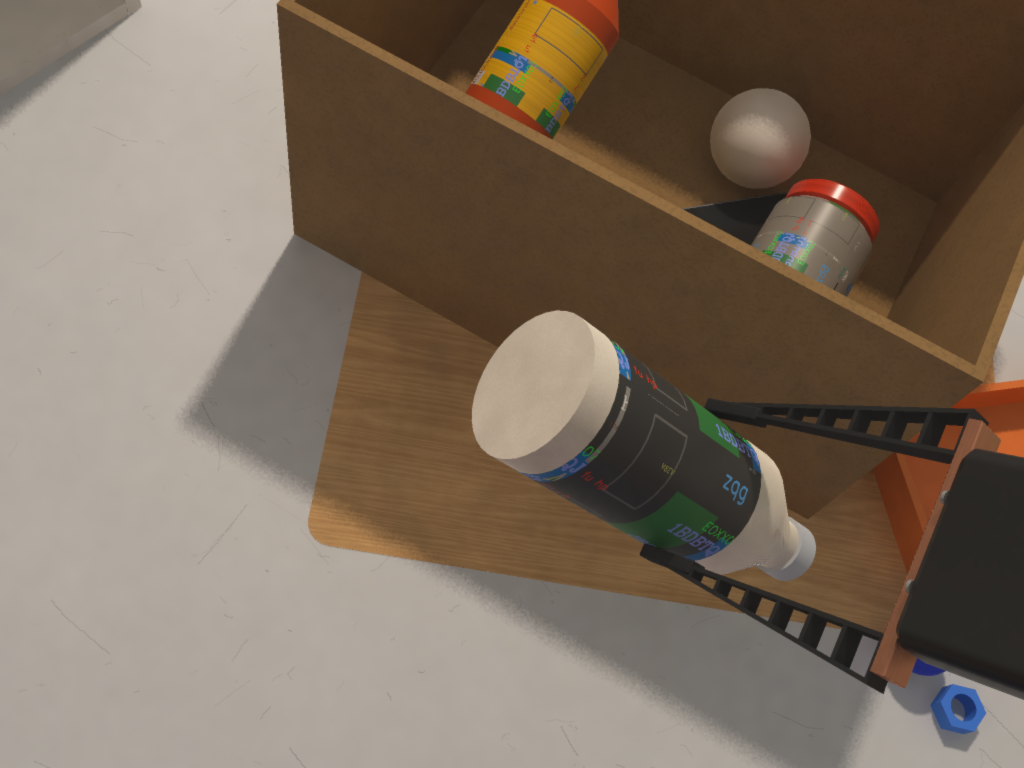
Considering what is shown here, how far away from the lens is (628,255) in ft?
1.914

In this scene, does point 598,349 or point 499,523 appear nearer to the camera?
point 598,349

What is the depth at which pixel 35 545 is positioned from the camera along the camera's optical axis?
64.5 cm

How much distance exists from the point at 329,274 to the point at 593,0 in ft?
0.825

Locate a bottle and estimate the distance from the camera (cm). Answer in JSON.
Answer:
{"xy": [634, 450], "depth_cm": 42.8}

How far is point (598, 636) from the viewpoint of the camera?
0.670 meters

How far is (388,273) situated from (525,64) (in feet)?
0.553

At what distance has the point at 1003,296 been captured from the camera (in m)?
0.547

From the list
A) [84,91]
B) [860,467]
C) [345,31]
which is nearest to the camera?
[345,31]

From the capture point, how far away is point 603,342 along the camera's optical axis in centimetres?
42.4

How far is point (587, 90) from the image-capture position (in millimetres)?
842

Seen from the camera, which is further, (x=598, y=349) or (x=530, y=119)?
(x=530, y=119)

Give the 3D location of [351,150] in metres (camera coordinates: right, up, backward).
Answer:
(-0.094, 0.136, -0.635)

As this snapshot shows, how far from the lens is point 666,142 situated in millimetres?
832

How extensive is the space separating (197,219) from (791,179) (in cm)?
44.1

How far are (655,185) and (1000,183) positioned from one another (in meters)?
0.240

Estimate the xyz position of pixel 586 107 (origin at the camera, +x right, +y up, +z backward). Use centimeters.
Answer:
(5.7, 21.2, -83.5)

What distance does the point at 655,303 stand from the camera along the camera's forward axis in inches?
23.90
